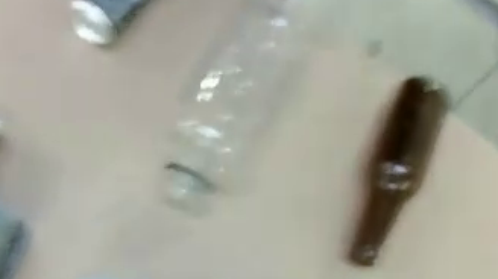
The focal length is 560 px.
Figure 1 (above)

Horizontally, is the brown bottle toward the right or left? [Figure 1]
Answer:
right
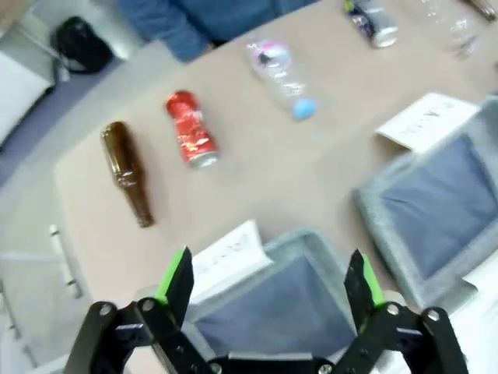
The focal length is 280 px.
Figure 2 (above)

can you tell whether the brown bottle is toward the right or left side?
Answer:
left
